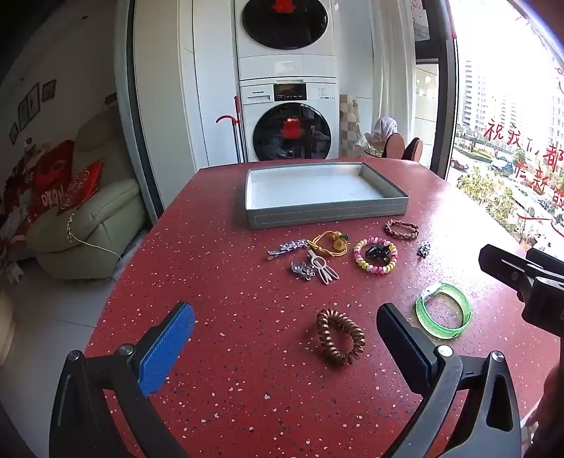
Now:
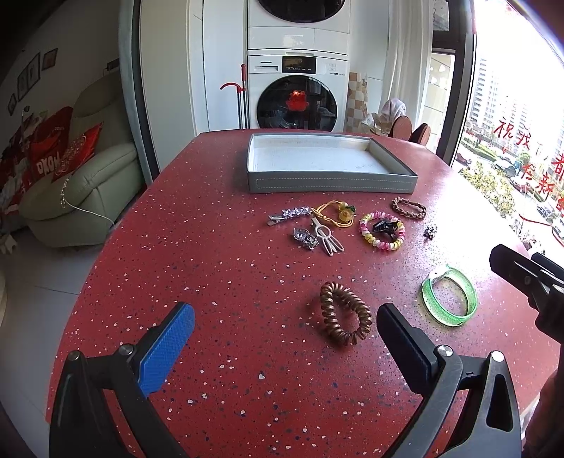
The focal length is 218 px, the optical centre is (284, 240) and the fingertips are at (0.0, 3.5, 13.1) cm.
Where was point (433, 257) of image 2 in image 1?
[427, 274]
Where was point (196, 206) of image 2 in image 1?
[200, 245]
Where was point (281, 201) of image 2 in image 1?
[279, 235]
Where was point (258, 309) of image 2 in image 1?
[261, 337]
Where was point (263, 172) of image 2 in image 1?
[260, 209]
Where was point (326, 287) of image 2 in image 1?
[322, 314]
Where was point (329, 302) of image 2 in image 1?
[325, 328]
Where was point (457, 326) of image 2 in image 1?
[453, 338]
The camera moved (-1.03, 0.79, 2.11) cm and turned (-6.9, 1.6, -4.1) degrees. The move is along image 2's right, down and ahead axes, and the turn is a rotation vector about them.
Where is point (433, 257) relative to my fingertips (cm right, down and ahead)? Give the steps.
Match in image 1: (427, 274)
Lens distortion: too large to triangulate
Estimated depth ≈ 23.2 cm
Right of the camera ≈ 19.2 cm
Down from the camera ≈ 2.1 cm
From the fingertips = (right, down, depth) − fingertips = (19.2, 2.1, 23.2) − (0.0, 3.5, 13.1) = (19.2, -1.4, 10.1) cm
Between the fingers? no
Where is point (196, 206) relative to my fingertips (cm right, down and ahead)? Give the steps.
Match in image 1: (200, 245)
Lens distortion: small
With the camera's turn undone = (200, 245) rotated by (6.9, -1.6, 4.1) degrees = (193, 212)
Disparity in y = 212 − 206 = 6 px, too small to triangulate
Estimated depth ≈ 29.9 cm
Right of the camera ≈ -12.9 cm
Down from the camera ≈ -5.0 cm
From the fingertips = (right, down, depth) − fingertips = (-12.9, -5.0, 29.9) − (0.0, 3.5, 13.1) = (-12.9, -8.5, 16.8) cm
Between the fingers? no
